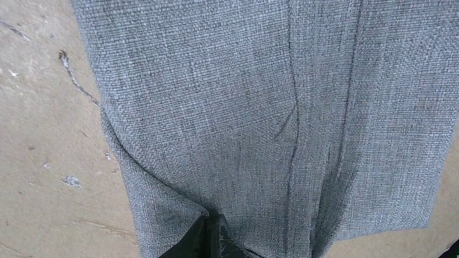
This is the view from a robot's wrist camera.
> How far do I need to slide sideways to line up with the cloth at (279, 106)?
(A) right by 3 centimetres
(B) left by 3 centimetres
(A)
